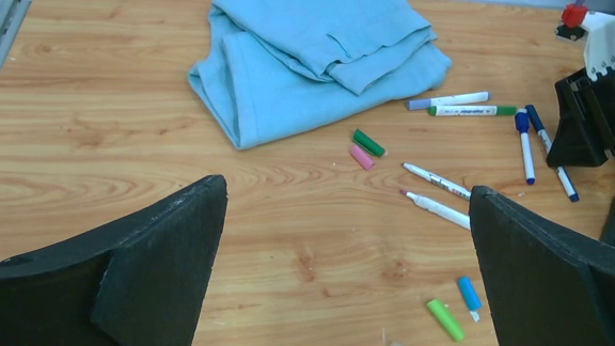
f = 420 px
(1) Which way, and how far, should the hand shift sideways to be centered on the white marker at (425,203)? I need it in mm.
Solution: right: 80 mm
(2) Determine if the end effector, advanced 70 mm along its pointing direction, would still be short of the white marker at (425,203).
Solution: yes
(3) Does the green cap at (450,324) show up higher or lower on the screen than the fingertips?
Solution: lower
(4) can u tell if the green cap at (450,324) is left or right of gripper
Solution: right
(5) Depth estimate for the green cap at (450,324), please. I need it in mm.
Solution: 378 mm
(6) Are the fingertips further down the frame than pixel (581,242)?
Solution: no
